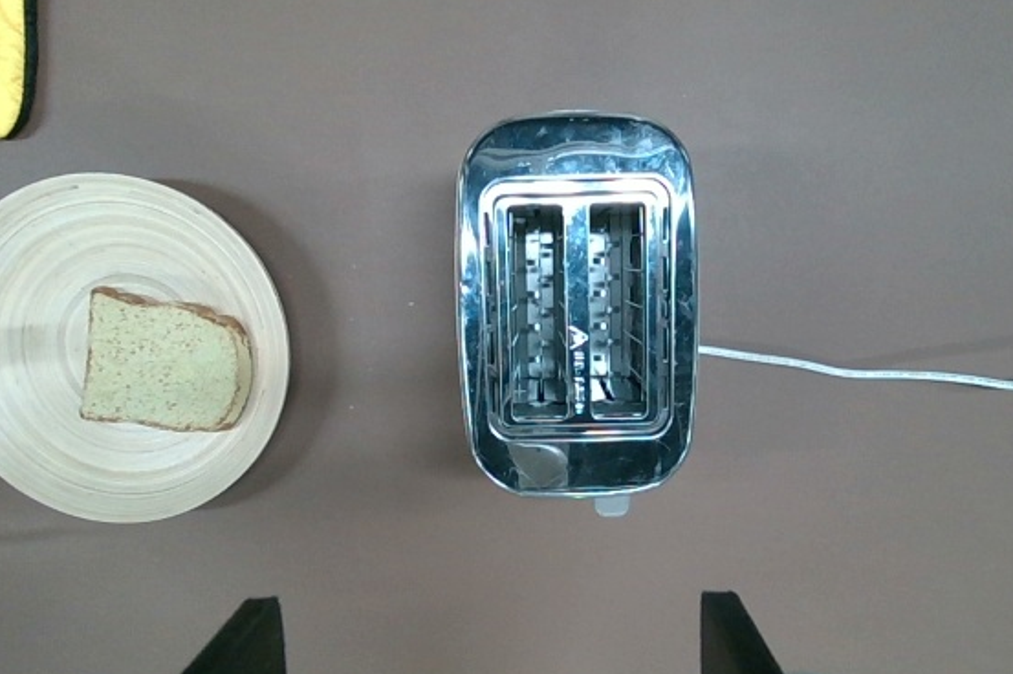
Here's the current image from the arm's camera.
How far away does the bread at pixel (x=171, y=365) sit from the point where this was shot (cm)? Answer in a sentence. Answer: The z-distance from the camera to the bread at pixel (x=171, y=365) is 61.3 cm.
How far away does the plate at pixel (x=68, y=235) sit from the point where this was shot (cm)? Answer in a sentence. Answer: The z-distance from the camera to the plate at pixel (x=68, y=235) is 60.7 cm.
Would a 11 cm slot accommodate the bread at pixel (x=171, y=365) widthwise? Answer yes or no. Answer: no
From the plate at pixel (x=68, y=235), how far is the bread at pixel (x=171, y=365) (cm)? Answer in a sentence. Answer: The straight-line distance between the plate at pixel (x=68, y=235) and the bread at pixel (x=171, y=365) is 14.2 cm.
